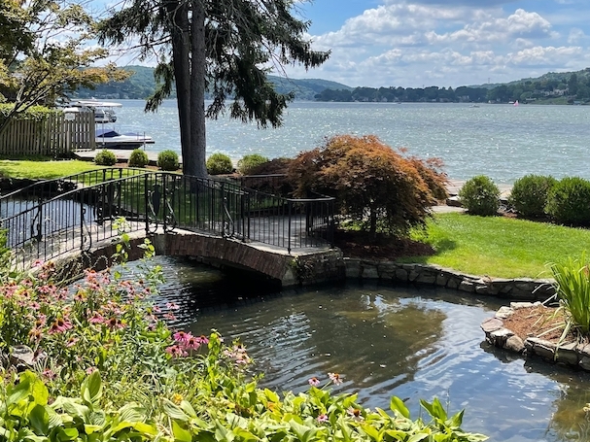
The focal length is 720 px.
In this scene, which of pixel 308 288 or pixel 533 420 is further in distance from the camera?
pixel 308 288

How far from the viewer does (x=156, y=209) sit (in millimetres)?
13427

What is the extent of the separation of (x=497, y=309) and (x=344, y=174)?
13.4ft

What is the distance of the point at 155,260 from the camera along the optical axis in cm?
1445

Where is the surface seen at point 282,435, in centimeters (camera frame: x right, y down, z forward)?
(-7, 110, 382)

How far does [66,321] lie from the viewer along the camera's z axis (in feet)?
17.8

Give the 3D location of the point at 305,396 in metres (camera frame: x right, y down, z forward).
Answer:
(0.06, 1.13, 4.81)

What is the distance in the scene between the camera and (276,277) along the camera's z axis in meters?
12.6

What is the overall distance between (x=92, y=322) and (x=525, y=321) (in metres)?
6.79

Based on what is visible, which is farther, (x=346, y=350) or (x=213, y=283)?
(x=213, y=283)

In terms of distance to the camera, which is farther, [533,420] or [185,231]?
[185,231]

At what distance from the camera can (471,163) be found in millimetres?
38831

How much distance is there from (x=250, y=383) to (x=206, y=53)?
16.7 m

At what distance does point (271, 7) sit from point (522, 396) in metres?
14.0

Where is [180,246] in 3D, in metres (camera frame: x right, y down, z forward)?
(-2.05, 0.44, 12.69)

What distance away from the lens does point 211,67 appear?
820 inches

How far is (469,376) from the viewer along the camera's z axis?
28.5 feet

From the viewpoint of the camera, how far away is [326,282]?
13.2 meters

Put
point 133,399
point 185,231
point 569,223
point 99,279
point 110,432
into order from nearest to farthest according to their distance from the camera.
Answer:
1. point 110,432
2. point 133,399
3. point 99,279
4. point 185,231
5. point 569,223

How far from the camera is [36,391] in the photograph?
301 cm

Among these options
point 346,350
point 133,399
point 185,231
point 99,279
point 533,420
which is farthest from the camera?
point 185,231

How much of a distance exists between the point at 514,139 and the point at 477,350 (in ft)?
209

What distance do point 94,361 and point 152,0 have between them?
1651 cm
